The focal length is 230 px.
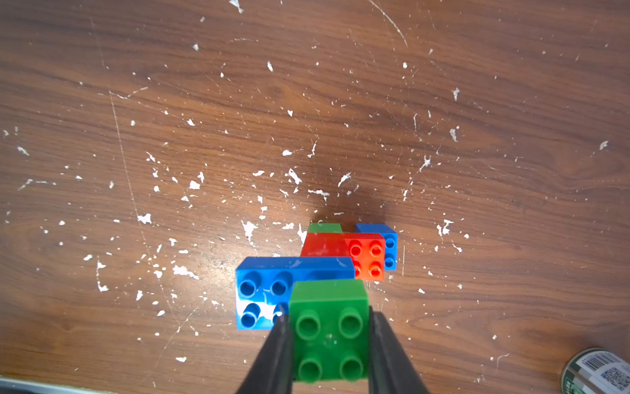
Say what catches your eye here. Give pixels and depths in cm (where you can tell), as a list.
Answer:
- tin can (598, 377)
- green square lego brick (330, 332): 8.5 cm
- blue head brick (266, 293): 11.8 cm

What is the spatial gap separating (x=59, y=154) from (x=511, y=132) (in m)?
0.450

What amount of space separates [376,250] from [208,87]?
21.1 cm

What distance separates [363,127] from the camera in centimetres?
22.5

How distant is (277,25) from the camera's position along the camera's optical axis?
0.219 m

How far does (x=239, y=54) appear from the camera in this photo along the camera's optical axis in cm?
22.2

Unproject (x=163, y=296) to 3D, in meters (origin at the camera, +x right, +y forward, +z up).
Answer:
(-0.159, 0.242, -0.097)

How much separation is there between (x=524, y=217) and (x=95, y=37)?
0.455 metres

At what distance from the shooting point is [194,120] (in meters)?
0.228

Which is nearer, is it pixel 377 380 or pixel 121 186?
pixel 377 380

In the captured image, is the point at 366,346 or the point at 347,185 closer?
the point at 366,346

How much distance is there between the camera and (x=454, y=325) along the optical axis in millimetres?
238

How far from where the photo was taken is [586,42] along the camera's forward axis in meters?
0.213

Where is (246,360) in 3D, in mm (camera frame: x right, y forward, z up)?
(-73, 246, -165)

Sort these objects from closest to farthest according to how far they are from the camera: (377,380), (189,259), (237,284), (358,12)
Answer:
(377,380) → (237,284) → (358,12) → (189,259)

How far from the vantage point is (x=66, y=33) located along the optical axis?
0.736 ft

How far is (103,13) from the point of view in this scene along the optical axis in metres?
0.222

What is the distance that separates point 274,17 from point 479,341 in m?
0.377
